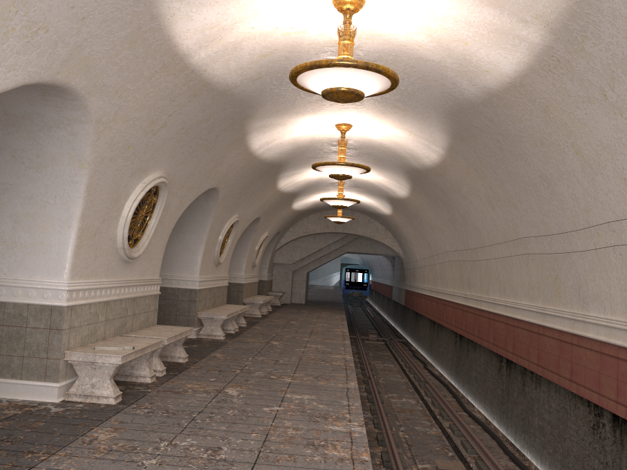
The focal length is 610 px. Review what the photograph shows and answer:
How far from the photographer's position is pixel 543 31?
197 inches

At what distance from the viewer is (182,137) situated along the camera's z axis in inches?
303

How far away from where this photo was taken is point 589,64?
492 cm

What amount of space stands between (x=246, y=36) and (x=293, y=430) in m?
3.86

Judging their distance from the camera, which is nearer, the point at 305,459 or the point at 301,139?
the point at 305,459

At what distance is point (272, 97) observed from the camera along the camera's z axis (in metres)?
8.29

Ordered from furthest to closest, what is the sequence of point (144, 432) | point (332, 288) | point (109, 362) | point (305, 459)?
point (332, 288) > point (109, 362) > point (144, 432) > point (305, 459)

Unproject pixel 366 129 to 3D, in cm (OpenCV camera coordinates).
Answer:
(92, -183, 1062)

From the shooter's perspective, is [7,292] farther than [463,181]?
No

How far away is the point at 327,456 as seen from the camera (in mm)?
5046

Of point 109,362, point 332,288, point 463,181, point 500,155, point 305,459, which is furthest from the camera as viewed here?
point 332,288

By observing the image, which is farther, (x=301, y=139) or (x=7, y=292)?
(x=301, y=139)

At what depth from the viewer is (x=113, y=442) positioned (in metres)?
5.00

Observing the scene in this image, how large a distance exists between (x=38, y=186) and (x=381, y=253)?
2177 cm

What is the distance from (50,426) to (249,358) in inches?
193

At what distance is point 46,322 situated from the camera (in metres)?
6.24

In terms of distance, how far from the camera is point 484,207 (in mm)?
10247

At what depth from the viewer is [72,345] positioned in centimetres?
647

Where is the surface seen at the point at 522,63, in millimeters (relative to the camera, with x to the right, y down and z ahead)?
(1925, -1580, 5668)

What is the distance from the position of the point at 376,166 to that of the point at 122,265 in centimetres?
737

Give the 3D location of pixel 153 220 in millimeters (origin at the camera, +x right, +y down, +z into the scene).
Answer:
(-2214, -205, 8406)

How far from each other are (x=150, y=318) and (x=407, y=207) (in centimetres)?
928

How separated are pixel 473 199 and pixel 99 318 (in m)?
6.46
